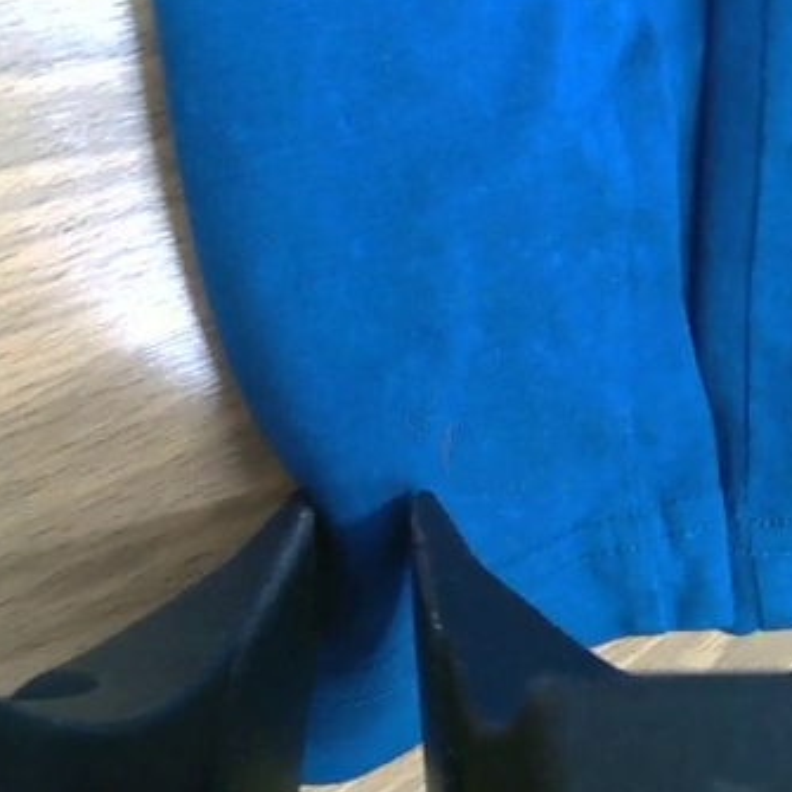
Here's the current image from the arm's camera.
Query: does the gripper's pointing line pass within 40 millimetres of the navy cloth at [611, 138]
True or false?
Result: False
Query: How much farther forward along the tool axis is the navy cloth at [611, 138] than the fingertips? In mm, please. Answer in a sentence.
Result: Along the tool axis, the navy cloth at [611, 138] sits beyond the tool tip by 53 millimetres.
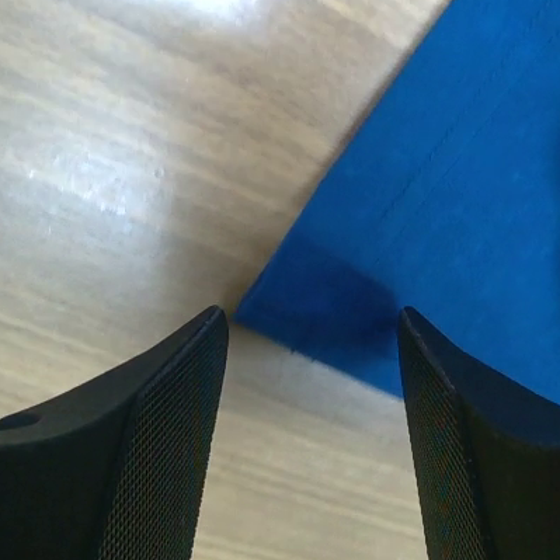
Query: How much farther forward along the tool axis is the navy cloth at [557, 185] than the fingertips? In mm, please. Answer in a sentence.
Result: Along the tool axis, the navy cloth sits beyond the tool tip by 27 millimetres.
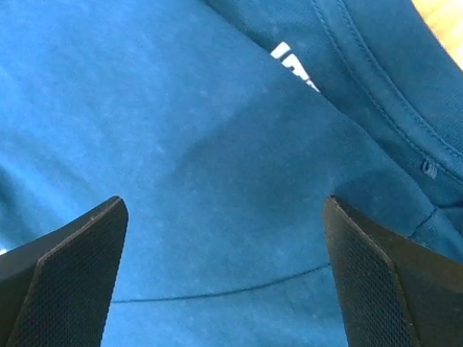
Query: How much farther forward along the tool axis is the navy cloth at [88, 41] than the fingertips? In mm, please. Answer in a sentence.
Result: Along the tool axis, the navy cloth sits beyond the tool tip by 64 millimetres.
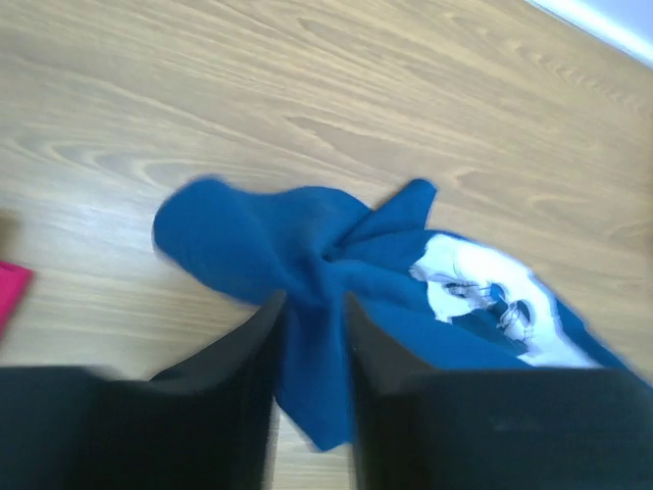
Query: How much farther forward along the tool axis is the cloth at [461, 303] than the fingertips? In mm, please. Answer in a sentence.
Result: Along the tool axis, the cloth at [461, 303] sits beyond the tool tip by 121 millimetres.
